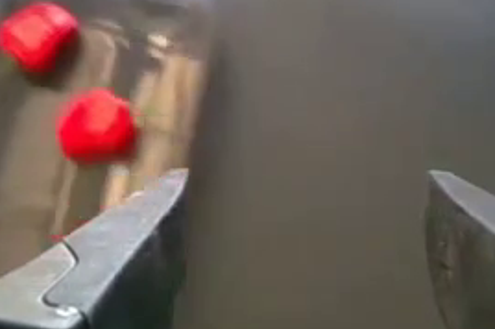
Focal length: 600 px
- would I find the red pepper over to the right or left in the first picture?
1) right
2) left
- 2)
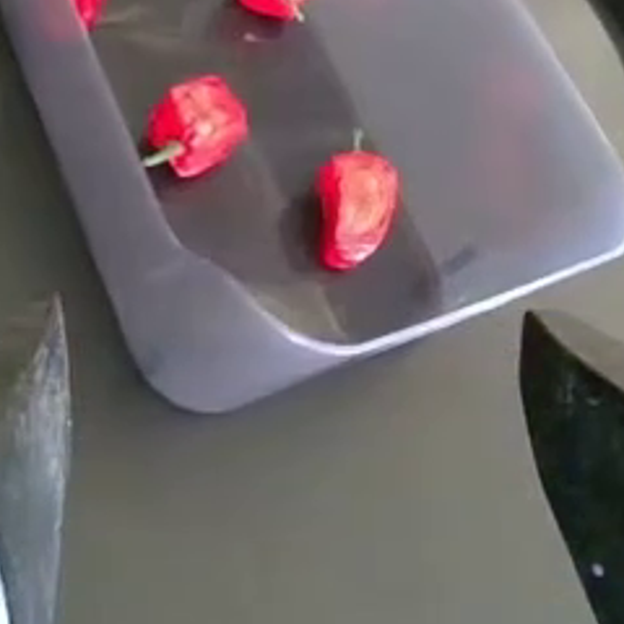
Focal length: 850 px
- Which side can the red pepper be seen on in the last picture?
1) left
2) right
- 1)
